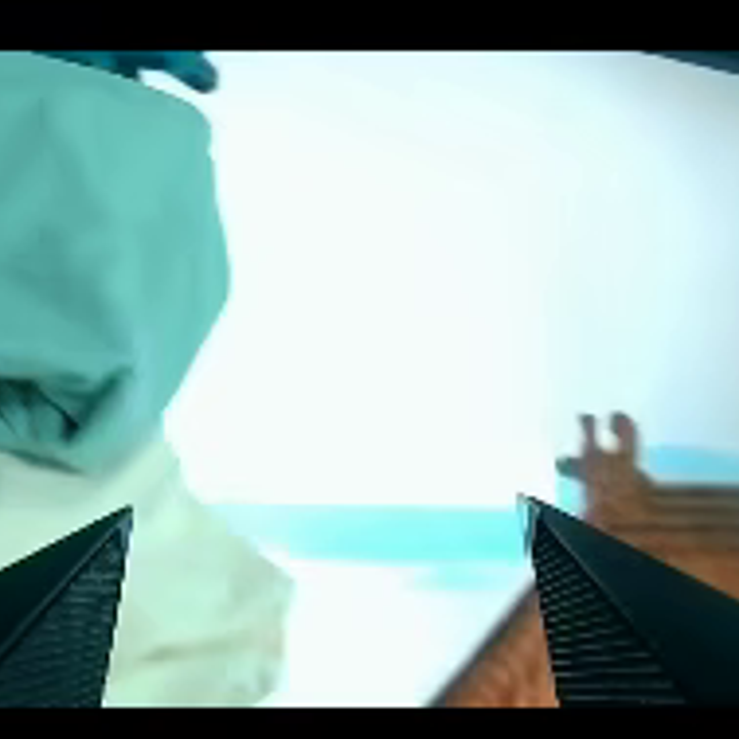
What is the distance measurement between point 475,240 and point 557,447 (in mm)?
115

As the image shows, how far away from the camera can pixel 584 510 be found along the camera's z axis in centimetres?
48.0

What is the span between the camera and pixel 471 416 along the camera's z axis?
0.469 meters

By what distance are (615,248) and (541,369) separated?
90 mm

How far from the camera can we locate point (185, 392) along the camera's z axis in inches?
16.34

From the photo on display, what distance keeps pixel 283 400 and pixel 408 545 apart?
0.294ft

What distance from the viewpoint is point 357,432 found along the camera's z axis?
443 millimetres

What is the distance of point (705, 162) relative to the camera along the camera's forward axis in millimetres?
570

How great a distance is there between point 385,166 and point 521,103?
0.319 ft

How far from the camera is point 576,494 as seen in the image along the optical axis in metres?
0.482

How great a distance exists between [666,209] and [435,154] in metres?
0.148

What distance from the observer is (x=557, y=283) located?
0.509 m

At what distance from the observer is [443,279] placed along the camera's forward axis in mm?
482

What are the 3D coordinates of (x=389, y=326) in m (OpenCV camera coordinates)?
(0.009, -0.021, 0.463)

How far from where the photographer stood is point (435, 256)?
483 mm

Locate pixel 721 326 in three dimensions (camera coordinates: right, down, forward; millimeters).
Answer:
(200, -24, 547)

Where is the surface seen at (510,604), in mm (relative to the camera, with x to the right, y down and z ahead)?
(68, 113, 454)

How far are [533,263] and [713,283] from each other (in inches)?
4.73
